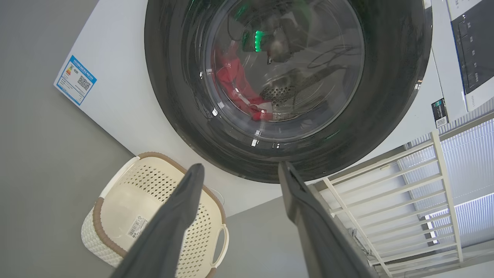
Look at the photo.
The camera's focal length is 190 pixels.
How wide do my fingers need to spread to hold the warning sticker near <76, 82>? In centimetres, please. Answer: 6.3
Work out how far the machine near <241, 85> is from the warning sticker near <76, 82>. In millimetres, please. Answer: 349
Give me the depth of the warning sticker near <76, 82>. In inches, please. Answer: 15.2
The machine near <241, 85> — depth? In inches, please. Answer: 16.2
